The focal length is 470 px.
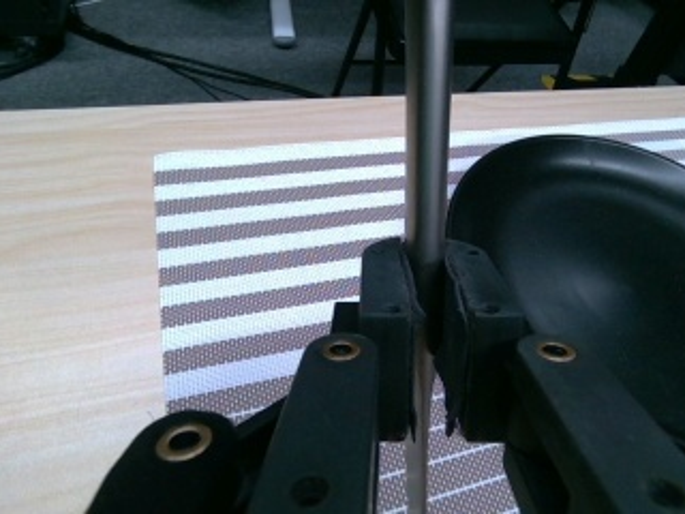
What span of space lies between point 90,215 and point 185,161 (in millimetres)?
58

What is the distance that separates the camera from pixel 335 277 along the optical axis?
0.237 meters

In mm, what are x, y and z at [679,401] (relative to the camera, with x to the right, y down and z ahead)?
(157, 67, 202)

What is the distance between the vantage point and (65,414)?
0.191 metres

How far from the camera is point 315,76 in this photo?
1.439 metres

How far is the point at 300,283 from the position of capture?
0.767 feet

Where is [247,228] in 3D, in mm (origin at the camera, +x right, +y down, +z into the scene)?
(-50, -15, 252)

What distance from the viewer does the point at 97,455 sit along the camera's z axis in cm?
18.2

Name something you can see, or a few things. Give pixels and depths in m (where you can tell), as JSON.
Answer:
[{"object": "metal shaft", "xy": [427, 140]}, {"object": "plate", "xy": [626, 268], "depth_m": 0.246}]

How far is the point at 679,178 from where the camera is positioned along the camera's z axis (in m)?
0.270

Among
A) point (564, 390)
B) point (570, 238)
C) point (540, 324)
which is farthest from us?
point (570, 238)

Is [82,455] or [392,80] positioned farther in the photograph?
[392,80]

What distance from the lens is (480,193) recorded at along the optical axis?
10.00 inches

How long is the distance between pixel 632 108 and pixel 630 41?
1.826m

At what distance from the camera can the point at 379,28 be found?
0.866 meters

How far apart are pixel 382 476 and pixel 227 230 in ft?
0.470

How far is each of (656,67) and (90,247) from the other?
5.077ft

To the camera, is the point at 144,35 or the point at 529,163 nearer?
the point at 529,163
